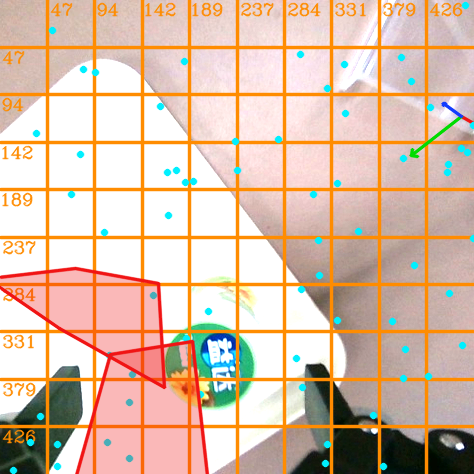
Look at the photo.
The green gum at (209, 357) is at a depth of 17.1 cm.
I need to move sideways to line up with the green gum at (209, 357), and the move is 0.5 cm right.
